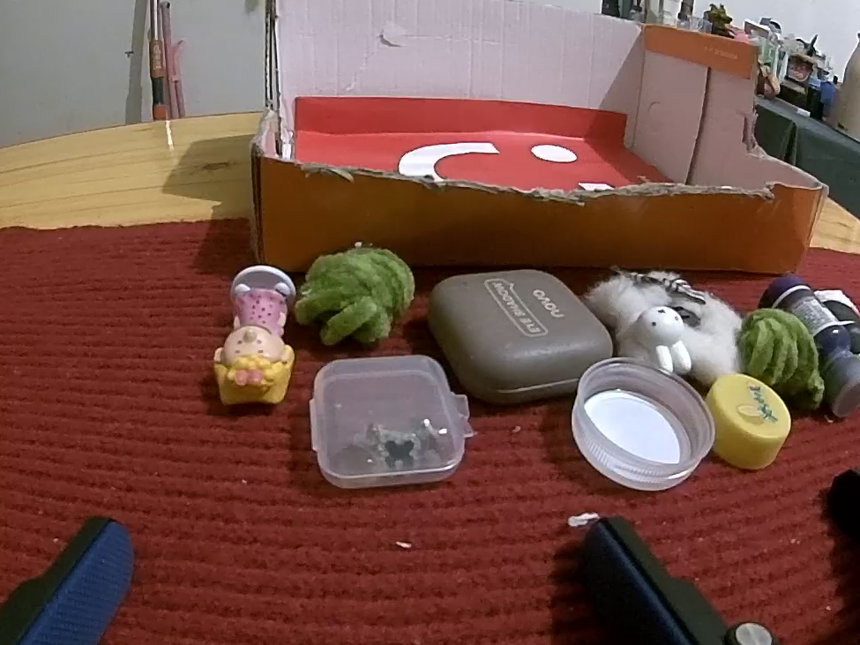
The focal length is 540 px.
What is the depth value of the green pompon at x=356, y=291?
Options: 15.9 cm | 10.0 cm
15.9 cm
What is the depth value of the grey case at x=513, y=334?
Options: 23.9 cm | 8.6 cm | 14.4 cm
14.4 cm
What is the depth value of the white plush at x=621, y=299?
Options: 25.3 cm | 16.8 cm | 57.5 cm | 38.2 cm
16.8 cm
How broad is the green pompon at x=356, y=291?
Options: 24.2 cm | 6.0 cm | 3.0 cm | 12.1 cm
3.0 cm
